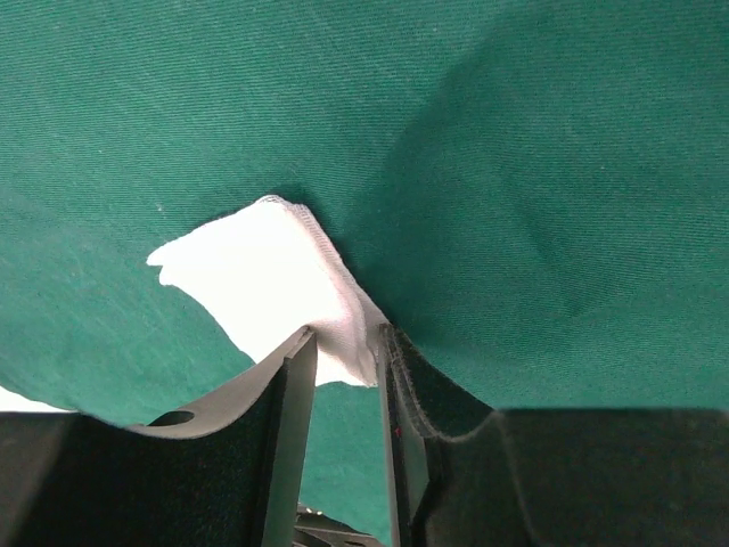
Query: Can you tell me the distance from the gripper's fingers to the cloth at <513, 137>?
Result: around 8.2 cm
Query: how far from the white gauze square at <256, 274> are the gripper tips right now
Result: around 3.6 cm
